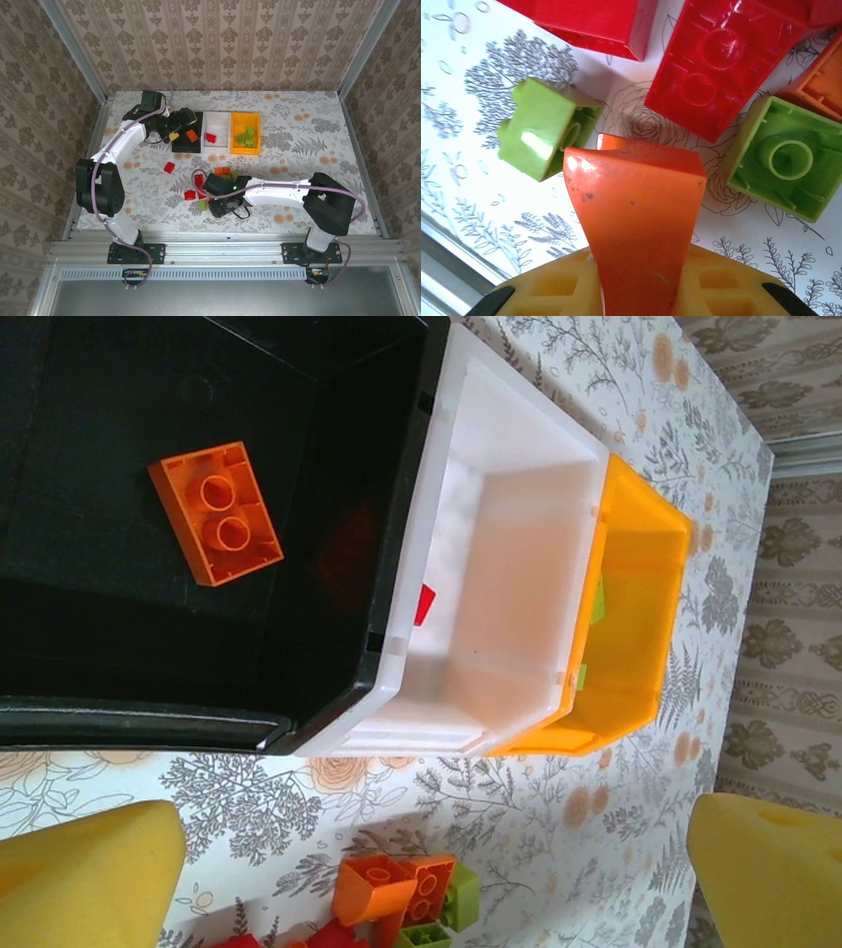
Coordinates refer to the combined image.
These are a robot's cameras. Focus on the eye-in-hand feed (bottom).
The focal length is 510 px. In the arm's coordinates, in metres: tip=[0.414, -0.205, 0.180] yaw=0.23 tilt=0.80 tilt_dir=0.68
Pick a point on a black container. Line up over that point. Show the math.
Black container: pixel (131, 711)
Where the gripper would land: (207, 703)
Error right in the picture ≈ -0.023 m
Error up in the picture ≈ 0.002 m
Picture right, in the arm's axes = (cos(yaw), sin(yaw)) = (cos(0.23), sin(0.23)) = (0.974, 0.228)
Picture up, in the arm's axes = (-sin(yaw), cos(yaw)) = (-0.228, 0.974)
Move = error right * picture right + error up * picture up = -0.023 * (0.974, 0.228) + 0.002 * (-0.228, 0.974) = (-0.023, -0.003) m
New position = tip + move = (0.414, -0.205) + (-0.023, -0.003) = (0.391, -0.208) m
Distance to move = sqrt((-0.023)^2 + (-0.003)^2) = 0.023 m
Lined up before the move (within 0.02 m)? 0.023 >= 0.02, so no
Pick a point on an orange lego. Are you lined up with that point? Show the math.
Orange lego: pixel (218, 512)
Where the gripper would land: (207, 703)
Error right in the picture ≈ 0.016 m
Error up in the picture ≈ 0.068 m
Picture right, in the arm's axes = (cos(yaw), sin(yaw)) = (cos(0.23), sin(0.23)) = (0.974, 0.228)
Picture up, in the arm's axes = (-sin(yaw), cos(yaw)) = (-0.228, 0.974)
Move = error right * picture right + error up * picture up = 0.016 * (0.974, 0.228) + 0.068 * (-0.228, 0.974) = (0.000, 0.070) m
New position = tip + move = (0.414, -0.205) + (0.000, 0.070) = (0.414, -0.135) m
Distance to move = sqrt(0.000^2 + 0.070^2) = 0.070 m
Lined up (within 0.02 m)? 0.070 >= 0.02, so no
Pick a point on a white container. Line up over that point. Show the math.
White container: pixel (507, 514)
Where the gripper would land: (207, 703)
Error right in the picture ≈ 0.182 m
Error up in the picture ≈ 0.075 m
Picture right, in the arm's axes = (cos(yaw), sin(yaw)) = (cos(0.23), sin(0.23)) = (0.974, 0.228)
Picture up, in the arm's axes = (-sin(yaw), cos(yaw)) = (-0.228, 0.974)
Move = error right * picture right + error up * picture up = 0.182 * (0.974, 0.228) + 0.075 * (-0.228, 0.974) = (0.160, 0.115) m
New position = tip + move = (0.414, -0.205) + (0.160, 0.115) = (0.574, -0.090) m
Distance to move = sqrt(0.160^2 + 0.115^2) = 0.197 m
Lined up before the move (within 0.02 m)? 0.197 >= 0.02, so no
